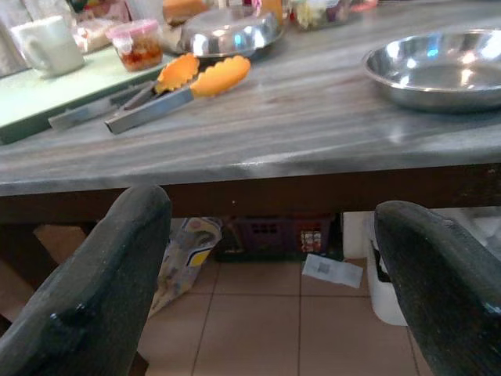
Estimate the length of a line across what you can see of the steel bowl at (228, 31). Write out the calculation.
Real size ≈ 15.7 cm
Edges: (181, 34), (281, 29)
Size in the image = sqrt((281 - 181)^2 + (34 - 29)^2) = 100 px
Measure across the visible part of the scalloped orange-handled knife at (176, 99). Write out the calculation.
Real size ≈ 19.1 cm
Edges: (111, 132), (250, 62)
Size in the image = sqrt((250 - 111)^2 + (132 - 62)^2) = 156 px
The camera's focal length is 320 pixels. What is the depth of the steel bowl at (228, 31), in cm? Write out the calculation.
Depth = focal length * real size / size in the image = 320 * 15.7 / 100 = 50.2 cm
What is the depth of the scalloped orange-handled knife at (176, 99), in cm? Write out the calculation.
Depth = focal length * real size / size in the image = 320 * 19.1 / 156 = 39.2 cm
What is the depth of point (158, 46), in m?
0.49
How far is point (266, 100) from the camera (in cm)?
35.5
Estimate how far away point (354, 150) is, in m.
0.25
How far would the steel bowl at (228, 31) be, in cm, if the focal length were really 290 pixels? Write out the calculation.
Depth = focal length * real size / size in the image = 290 * 15.7 / 100 = 45.5 cm
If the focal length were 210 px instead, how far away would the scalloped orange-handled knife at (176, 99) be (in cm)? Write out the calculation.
Depth = focal length * real size / size in the image = 210 * 19.1 / 156 = 25.7 cm
